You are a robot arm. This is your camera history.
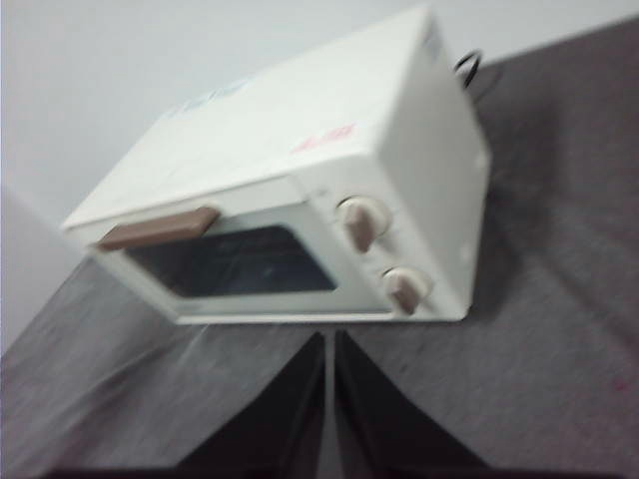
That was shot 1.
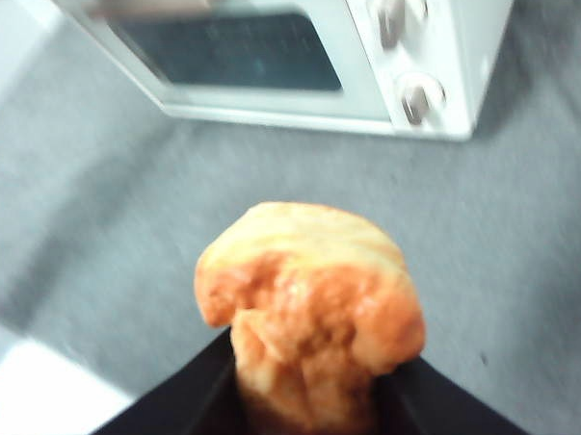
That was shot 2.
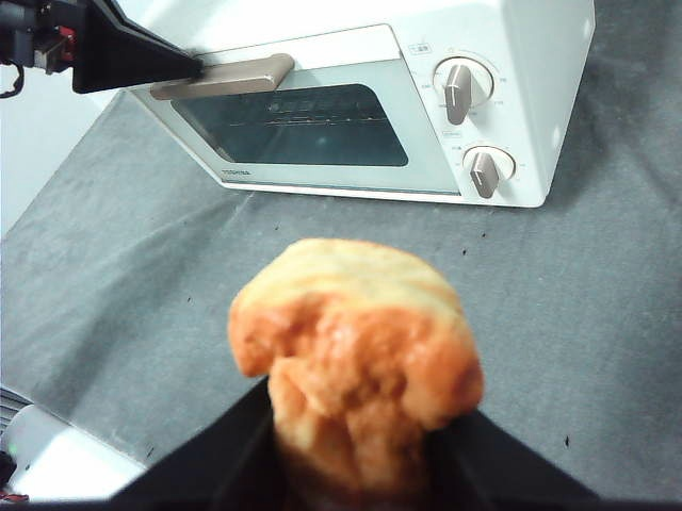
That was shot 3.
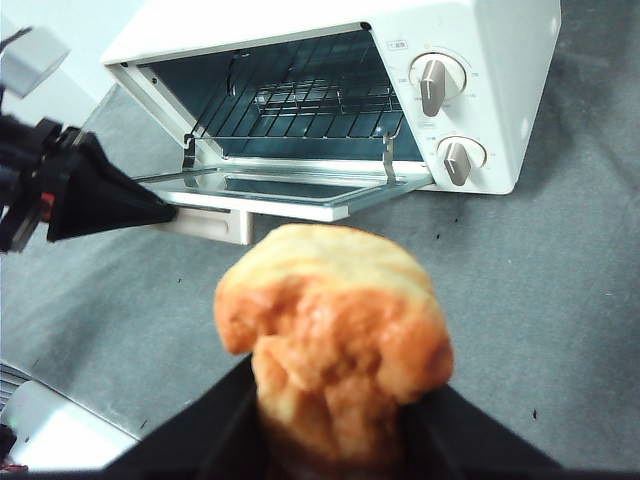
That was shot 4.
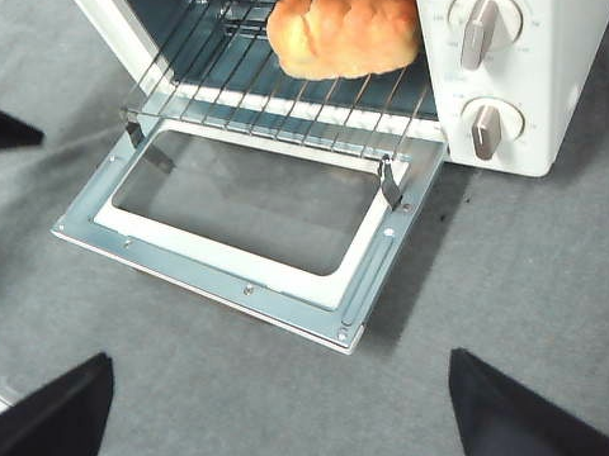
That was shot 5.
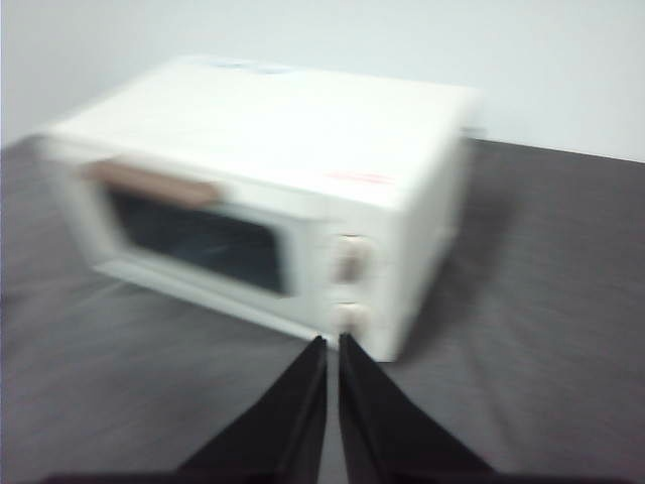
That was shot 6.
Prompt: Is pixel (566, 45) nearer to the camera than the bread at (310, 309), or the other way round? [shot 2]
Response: bread at (310, 309)

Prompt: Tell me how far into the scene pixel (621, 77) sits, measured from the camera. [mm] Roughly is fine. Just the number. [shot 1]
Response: 504

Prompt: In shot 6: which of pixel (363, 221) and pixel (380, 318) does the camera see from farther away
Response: pixel (380, 318)

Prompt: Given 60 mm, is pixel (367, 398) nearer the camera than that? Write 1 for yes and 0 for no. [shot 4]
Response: 0

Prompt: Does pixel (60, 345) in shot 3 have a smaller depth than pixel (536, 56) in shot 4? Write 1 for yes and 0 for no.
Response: 0

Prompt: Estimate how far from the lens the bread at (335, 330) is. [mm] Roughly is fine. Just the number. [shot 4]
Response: 77

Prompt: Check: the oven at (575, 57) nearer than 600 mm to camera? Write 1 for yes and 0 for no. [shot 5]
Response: 1

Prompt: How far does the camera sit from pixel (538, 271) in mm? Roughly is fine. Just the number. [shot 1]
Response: 385

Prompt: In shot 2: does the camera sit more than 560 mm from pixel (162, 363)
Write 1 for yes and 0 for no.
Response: 0

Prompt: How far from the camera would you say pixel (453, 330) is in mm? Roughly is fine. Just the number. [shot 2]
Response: 310

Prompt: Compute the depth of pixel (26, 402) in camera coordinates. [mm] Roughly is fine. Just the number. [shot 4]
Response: 521

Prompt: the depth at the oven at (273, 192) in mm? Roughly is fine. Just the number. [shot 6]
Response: 338

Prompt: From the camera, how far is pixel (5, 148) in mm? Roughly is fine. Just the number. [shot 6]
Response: 849

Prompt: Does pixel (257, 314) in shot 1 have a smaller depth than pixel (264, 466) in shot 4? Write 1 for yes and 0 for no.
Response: 0

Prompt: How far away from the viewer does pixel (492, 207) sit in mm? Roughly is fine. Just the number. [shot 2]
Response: 338

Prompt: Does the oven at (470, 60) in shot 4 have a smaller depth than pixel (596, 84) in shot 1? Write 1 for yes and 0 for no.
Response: 1

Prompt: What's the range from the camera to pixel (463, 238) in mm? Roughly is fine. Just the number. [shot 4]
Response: 393

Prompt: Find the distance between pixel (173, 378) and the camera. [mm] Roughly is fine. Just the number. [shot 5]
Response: 417

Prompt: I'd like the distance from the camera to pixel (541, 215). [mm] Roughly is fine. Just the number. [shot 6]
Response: 596

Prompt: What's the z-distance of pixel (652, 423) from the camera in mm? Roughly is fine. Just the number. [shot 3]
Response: 287

